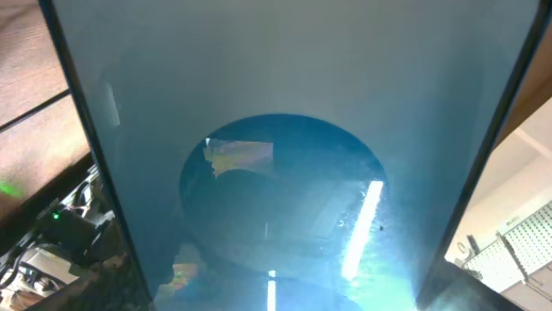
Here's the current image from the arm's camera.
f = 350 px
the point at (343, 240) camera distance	78 mm
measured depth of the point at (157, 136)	66 mm
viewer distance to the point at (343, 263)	83 mm
